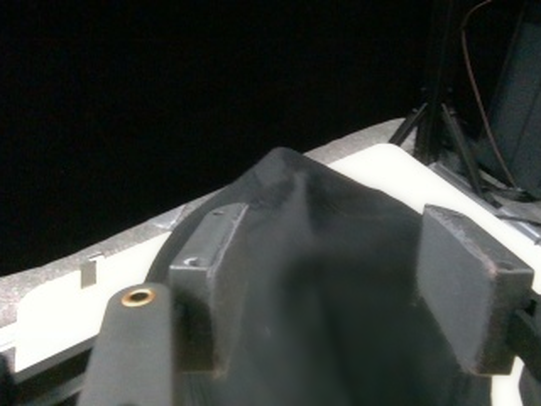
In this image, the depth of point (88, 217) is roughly 1134 mm.
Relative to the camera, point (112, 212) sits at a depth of 1159 mm.
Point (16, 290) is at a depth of 1090 mm.
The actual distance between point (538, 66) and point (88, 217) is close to 1444 mm.
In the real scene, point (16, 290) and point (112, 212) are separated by 331 mm, point to point.
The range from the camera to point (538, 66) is 1068 mm.
